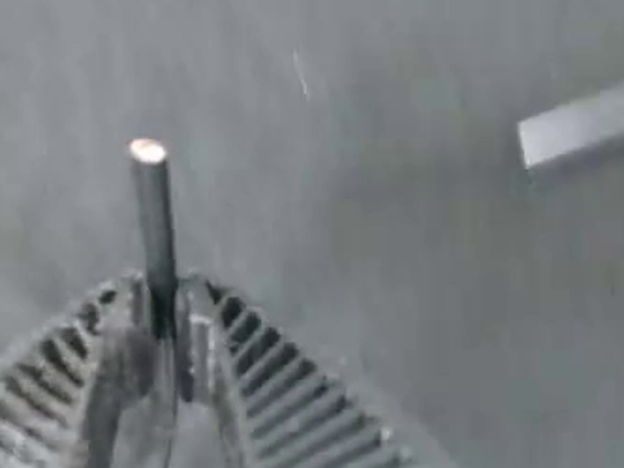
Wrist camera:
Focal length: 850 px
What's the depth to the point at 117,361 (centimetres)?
11.1 cm

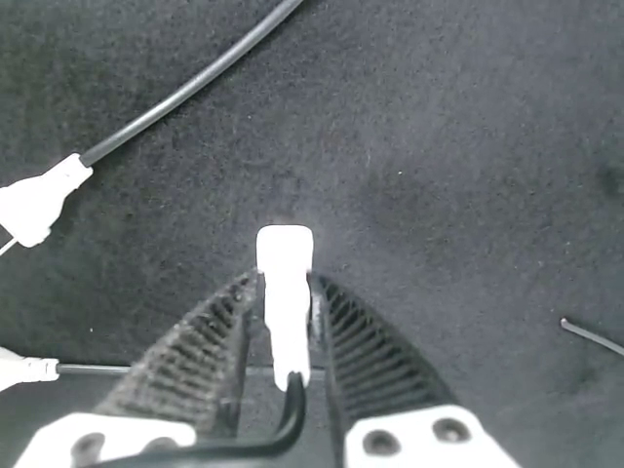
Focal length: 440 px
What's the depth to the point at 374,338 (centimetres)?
10.1 cm

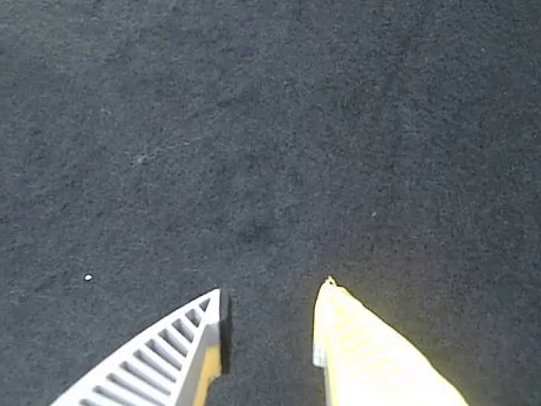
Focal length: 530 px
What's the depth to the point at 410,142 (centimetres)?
20.7 cm

